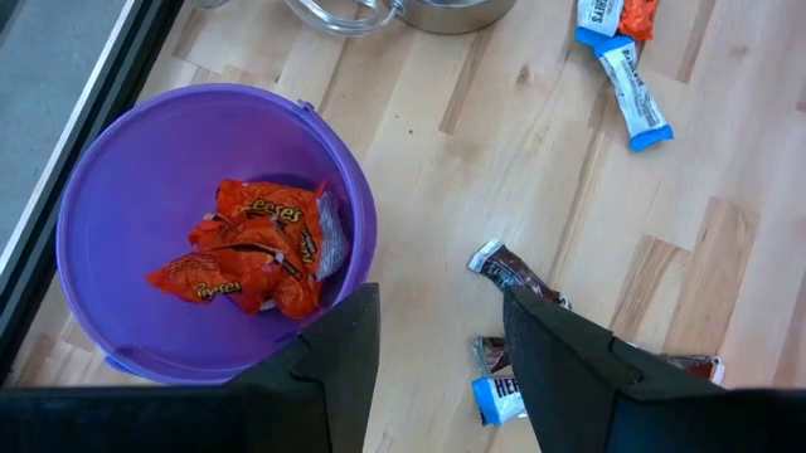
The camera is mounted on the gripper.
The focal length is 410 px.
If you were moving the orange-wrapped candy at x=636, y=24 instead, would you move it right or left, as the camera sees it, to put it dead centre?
left

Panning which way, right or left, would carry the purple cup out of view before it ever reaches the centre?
right

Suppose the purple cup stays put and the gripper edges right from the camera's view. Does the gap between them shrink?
no

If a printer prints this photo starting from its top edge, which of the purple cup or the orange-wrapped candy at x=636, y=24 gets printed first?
the orange-wrapped candy

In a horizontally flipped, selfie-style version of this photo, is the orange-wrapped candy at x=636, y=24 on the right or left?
left

